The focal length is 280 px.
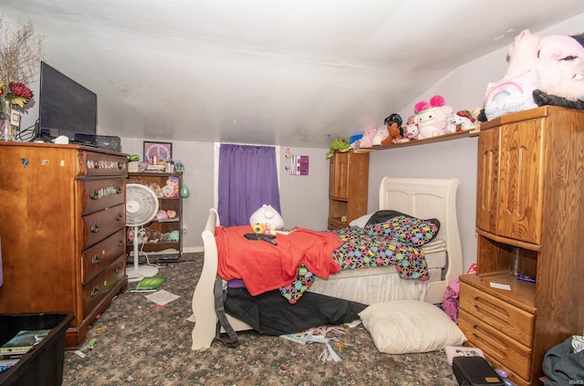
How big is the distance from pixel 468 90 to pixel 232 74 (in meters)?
2.26

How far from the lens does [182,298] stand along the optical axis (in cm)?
283

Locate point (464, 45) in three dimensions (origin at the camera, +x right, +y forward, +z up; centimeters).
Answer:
(139, 225, 119)

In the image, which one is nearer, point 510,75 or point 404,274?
point 510,75

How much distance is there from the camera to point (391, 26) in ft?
6.33

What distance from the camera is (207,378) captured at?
1.72 meters

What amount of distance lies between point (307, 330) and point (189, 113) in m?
2.77

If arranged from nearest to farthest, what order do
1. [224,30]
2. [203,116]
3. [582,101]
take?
[582,101] < [224,30] < [203,116]

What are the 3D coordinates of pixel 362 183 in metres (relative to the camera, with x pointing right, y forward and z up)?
(1.07, 4.21, 0.14)

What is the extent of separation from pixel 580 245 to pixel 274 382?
6.53 ft

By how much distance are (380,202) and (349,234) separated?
93 cm

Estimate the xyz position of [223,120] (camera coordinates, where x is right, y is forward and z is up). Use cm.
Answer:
(-90, 366, 94)

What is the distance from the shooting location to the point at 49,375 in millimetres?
1399

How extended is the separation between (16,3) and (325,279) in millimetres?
2879

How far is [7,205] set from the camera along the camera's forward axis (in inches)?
69.4

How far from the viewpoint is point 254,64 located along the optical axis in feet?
8.38

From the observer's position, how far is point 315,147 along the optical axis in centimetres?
498

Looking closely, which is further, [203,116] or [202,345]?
[203,116]

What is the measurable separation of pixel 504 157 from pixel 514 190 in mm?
213

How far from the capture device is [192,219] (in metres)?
4.57

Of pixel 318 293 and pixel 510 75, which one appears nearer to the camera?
pixel 510 75

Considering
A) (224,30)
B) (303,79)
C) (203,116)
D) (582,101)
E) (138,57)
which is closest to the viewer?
(582,101)

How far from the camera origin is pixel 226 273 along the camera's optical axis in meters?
2.08
